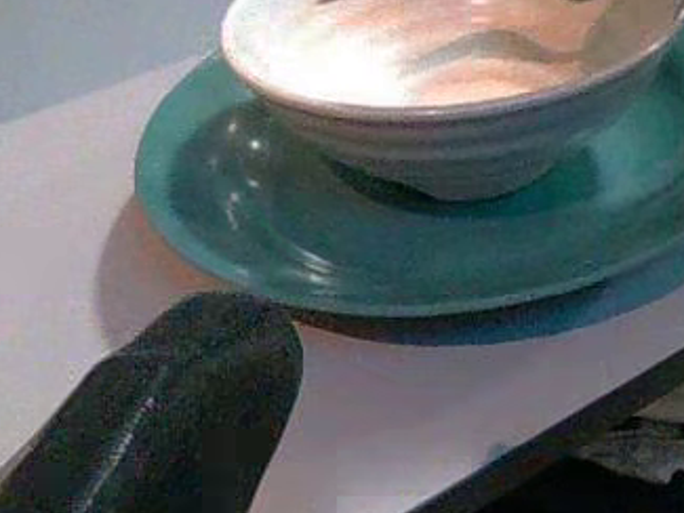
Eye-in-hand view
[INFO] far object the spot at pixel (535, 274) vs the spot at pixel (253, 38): The spot at pixel (253, 38)
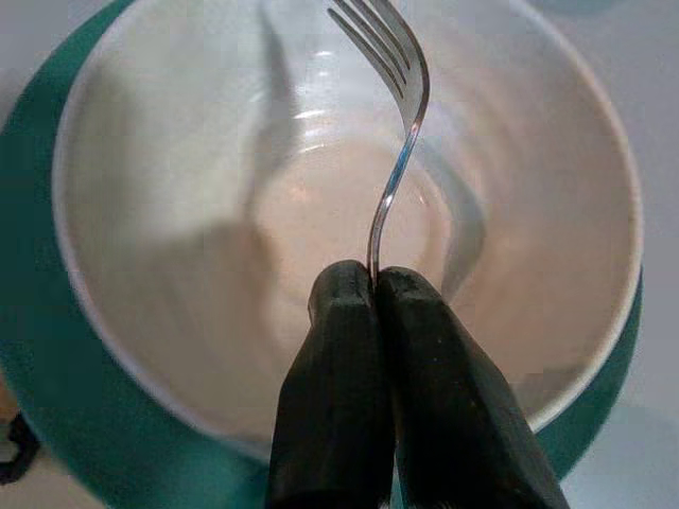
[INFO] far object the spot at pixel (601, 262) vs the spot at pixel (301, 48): The spot at pixel (301, 48)
